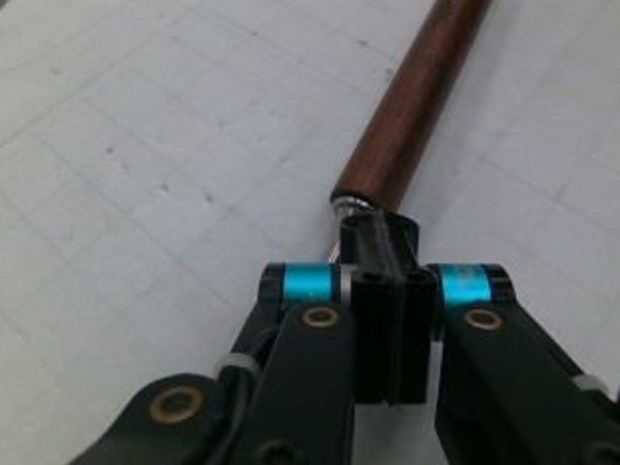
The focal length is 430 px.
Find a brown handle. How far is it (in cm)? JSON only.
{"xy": [383, 160], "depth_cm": 11.3}
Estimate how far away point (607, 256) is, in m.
0.11
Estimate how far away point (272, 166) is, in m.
0.13
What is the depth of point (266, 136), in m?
0.14
